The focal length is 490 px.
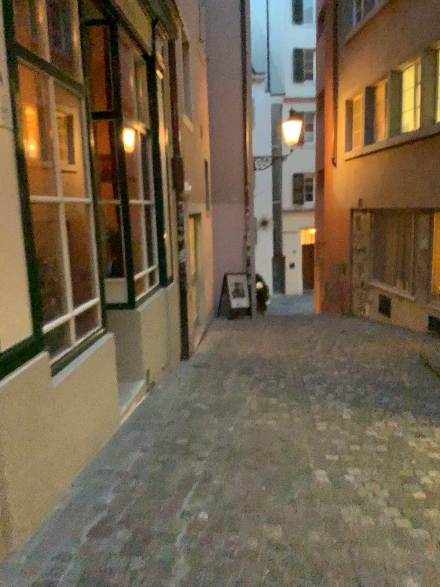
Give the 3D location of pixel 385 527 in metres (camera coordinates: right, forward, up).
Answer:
(0.83, 2.46, -1.20)

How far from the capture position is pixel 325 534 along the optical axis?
7.86 feet

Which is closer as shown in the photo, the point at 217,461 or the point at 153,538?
the point at 153,538

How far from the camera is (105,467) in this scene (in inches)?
123

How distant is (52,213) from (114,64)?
1855 millimetres

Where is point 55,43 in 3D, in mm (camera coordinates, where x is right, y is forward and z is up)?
(-1146, 3434, 1700)

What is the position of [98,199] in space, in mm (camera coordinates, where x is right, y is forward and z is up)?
(-1034, 4215, 751)

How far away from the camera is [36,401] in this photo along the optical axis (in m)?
2.44

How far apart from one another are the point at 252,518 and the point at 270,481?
1.47ft

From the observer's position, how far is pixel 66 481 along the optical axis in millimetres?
2793

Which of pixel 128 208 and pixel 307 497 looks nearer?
pixel 307 497

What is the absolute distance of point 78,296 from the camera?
12.0ft

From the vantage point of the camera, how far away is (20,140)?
2.47 metres

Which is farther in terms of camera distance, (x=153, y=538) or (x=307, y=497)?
(x=307, y=497)

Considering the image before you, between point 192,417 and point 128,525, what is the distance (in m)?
1.70

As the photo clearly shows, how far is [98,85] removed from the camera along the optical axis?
159 inches

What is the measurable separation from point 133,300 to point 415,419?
9.15ft

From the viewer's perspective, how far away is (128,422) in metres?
3.99

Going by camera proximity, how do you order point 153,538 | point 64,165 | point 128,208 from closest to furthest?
point 153,538 → point 64,165 → point 128,208

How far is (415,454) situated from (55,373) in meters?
2.45

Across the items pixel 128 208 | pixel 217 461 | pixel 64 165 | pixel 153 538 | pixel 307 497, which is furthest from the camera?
pixel 128 208

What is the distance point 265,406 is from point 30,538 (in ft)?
8.39

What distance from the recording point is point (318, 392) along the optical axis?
4863 mm
